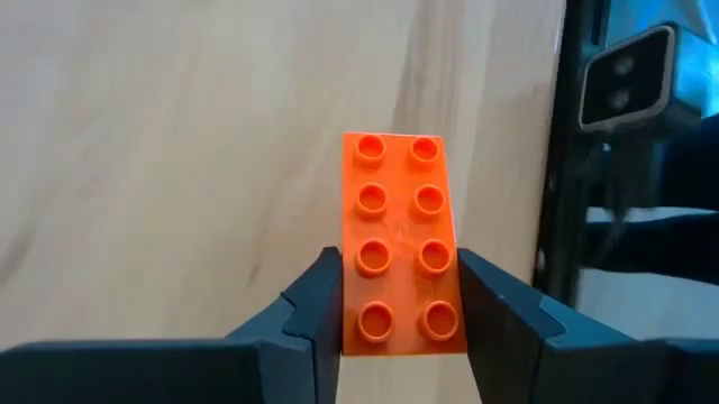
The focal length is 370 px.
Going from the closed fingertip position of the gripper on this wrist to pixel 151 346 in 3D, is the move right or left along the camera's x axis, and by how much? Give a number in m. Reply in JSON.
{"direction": "left", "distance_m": 0.031}

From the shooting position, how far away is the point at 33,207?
14.4 centimetres

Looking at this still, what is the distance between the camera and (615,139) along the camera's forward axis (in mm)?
191

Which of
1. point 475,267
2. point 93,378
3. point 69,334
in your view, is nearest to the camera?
point 93,378

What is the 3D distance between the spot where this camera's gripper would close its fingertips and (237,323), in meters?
0.091

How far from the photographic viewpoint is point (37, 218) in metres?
0.144

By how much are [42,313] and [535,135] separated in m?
0.258

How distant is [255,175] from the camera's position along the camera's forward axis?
0.170 meters

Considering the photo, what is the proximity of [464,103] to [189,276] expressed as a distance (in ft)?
0.551

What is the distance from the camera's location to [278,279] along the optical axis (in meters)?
0.169

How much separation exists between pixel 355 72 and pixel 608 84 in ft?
0.441

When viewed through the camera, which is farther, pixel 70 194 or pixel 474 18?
pixel 474 18

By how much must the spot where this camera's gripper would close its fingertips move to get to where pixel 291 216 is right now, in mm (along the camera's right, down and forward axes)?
(-44, -14, 64)

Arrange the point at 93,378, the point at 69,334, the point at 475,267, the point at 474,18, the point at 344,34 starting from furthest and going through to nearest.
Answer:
the point at 474,18 > the point at 344,34 > the point at 69,334 > the point at 475,267 > the point at 93,378

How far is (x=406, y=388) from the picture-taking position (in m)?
0.182

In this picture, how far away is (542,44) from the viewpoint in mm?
227

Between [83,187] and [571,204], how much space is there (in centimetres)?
24.8

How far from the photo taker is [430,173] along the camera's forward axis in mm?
107

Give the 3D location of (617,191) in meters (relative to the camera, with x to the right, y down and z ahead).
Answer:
(0.143, -0.008, 0.202)

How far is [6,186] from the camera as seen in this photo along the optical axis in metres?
0.142

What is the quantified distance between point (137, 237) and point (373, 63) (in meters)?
0.140

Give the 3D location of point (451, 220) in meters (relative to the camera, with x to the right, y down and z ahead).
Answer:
(0.025, 0.004, 0.102)

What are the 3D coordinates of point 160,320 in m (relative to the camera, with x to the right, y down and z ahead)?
(-0.086, 0.049, 0.153)

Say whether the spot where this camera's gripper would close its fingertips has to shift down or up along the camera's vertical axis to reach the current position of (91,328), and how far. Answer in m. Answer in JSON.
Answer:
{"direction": "down", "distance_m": 0.031}

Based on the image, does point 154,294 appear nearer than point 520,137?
Yes

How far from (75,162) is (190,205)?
0.157 feet

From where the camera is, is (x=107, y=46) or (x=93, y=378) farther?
(x=107, y=46)
